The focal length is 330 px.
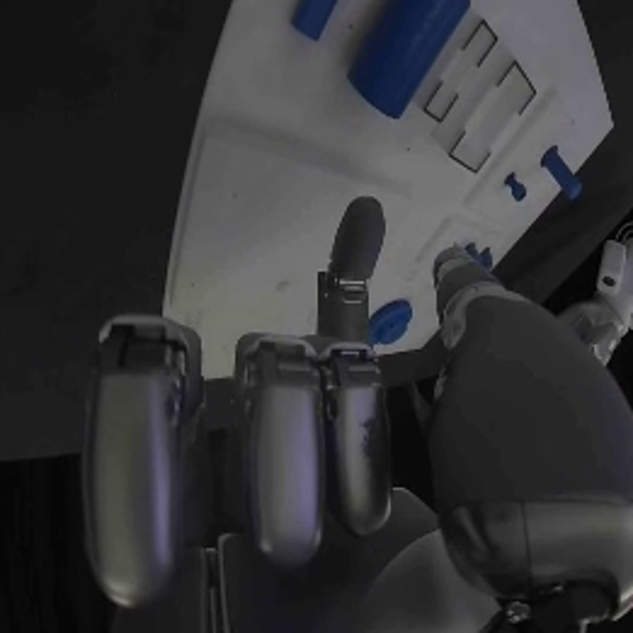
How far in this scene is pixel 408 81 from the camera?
5.18 inches

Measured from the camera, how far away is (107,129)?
13.4 cm

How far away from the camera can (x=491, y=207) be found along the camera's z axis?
0.281 metres

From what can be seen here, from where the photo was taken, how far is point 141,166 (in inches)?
6.07

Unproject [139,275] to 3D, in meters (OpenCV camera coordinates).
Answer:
(-0.118, -0.021, 0.204)

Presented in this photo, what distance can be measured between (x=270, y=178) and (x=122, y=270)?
4.28 inches

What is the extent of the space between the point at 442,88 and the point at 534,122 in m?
0.114

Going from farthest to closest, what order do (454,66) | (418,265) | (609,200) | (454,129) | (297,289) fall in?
(609,200) → (418,265) → (297,289) → (454,129) → (454,66)

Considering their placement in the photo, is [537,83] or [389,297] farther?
[389,297]

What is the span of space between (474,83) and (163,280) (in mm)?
226

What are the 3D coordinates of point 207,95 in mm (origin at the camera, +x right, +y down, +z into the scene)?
(-55, -82, 139)

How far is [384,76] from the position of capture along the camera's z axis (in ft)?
0.428

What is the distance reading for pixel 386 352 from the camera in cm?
46.1

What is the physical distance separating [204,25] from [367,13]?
0.251 feet

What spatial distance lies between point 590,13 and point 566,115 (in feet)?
0.267

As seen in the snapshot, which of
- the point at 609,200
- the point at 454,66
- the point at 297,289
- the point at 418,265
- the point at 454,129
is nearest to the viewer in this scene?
the point at 454,66

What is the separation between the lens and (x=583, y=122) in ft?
0.762

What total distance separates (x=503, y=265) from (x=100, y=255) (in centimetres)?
44.9

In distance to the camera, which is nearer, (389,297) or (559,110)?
(559,110)

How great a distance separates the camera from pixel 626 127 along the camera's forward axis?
267mm

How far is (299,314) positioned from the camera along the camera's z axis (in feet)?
0.917

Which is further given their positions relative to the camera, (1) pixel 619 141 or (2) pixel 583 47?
(1) pixel 619 141

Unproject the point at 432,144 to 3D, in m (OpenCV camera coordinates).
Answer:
(0.079, -0.098, 0.207)
